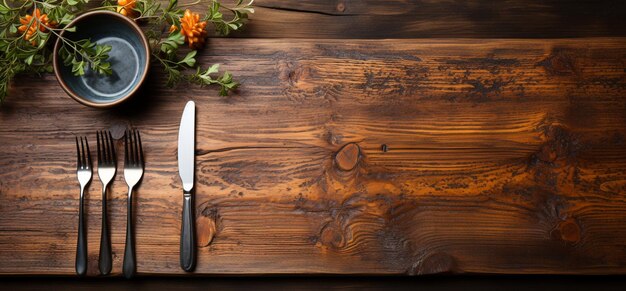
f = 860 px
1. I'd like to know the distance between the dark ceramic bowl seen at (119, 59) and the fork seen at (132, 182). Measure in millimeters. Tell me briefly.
Best guess: 169mm.
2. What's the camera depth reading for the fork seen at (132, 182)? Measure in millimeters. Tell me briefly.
Depth: 1153mm.
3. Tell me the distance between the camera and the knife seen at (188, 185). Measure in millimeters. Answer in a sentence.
I'd say 1147mm.
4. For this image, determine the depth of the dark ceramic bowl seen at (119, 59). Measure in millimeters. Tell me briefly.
Somewhere near 1173mm.
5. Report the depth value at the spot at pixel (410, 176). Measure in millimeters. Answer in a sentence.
Its depth is about 1164mm.
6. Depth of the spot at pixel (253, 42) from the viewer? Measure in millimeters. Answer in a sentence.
The spot at pixel (253, 42) sits about 1193mm away.
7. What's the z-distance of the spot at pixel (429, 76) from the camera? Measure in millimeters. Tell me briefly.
Around 1186mm.
